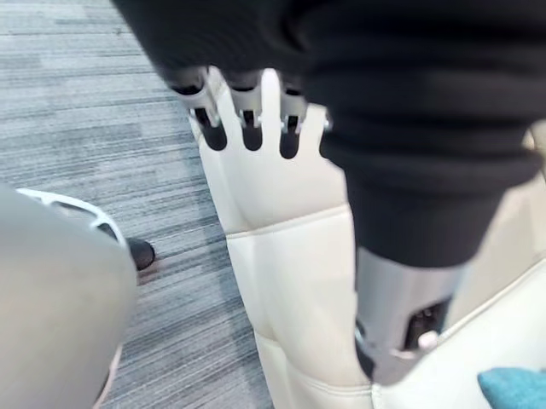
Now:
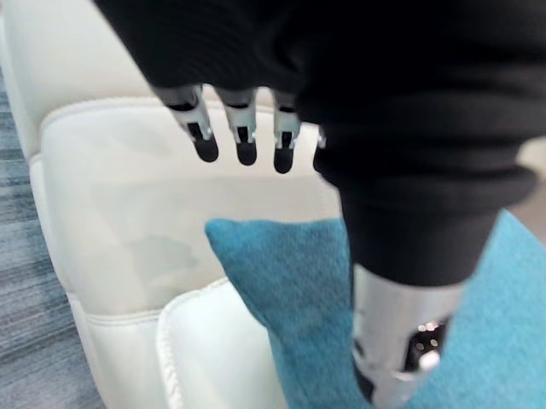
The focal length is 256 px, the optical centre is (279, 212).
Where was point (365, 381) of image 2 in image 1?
on the gripper
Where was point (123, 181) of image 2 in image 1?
hidden
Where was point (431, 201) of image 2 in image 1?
on the gripper
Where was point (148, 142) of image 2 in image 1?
hidden
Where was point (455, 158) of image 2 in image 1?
on the gripper
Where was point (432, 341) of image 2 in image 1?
on the gripper
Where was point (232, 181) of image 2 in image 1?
hidden
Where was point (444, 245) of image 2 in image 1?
on the gripper
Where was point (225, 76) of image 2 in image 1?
on the gripper
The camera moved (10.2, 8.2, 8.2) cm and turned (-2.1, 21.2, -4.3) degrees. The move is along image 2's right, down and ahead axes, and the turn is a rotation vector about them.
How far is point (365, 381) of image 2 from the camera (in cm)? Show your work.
Same point in image 1: it moves with the camera, so can't triangulate
Depth by eye ≈ 8.6 cm
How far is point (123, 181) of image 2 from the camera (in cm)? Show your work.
Same point in image 1: hidden, so can't triangulate
Depth by eye ≈ 20.1 cm
